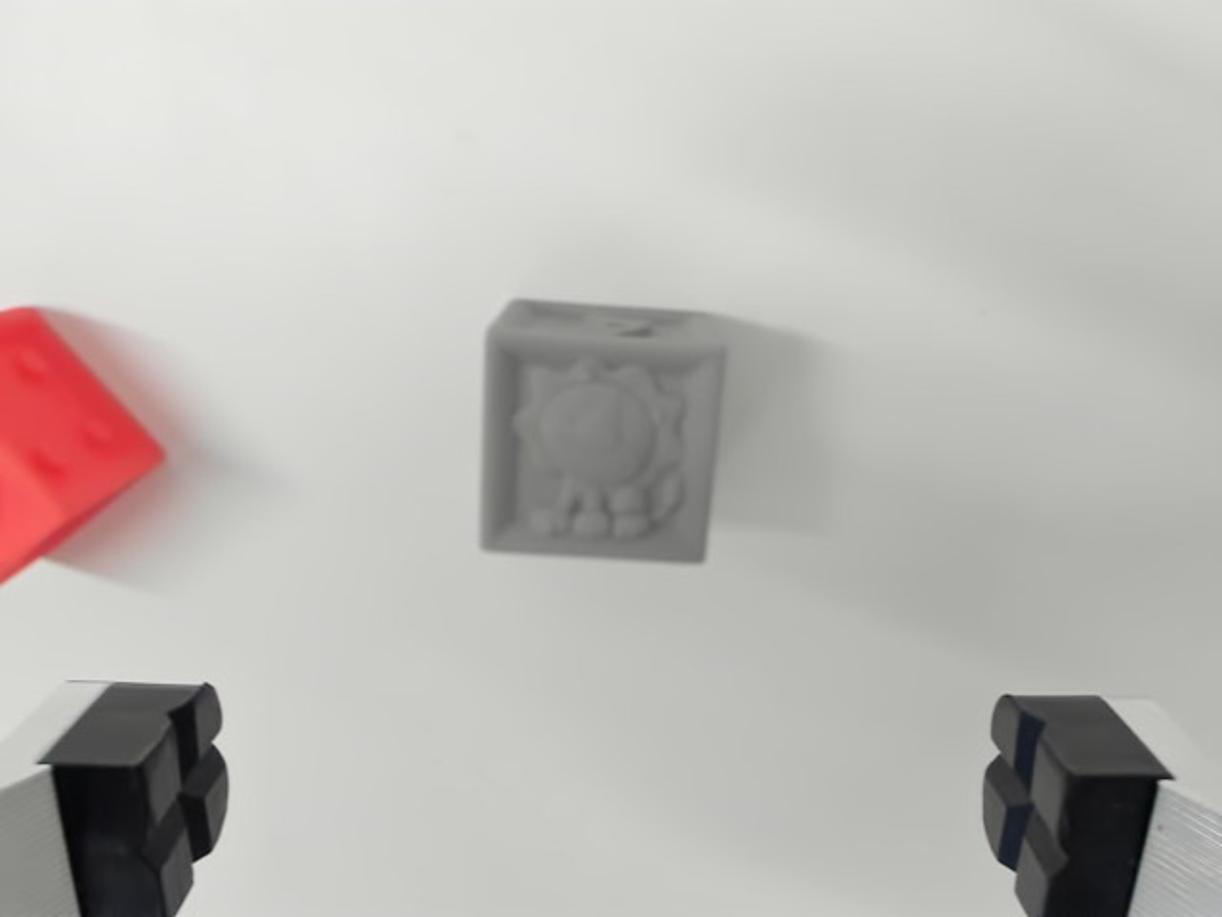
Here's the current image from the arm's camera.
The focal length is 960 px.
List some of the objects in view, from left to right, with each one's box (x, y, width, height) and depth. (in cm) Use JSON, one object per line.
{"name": "red cube block", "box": [0, 308, 164, 273], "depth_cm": 24.2}
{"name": "gray cube block", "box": [483, 300, 243, 262], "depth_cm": 22.3}

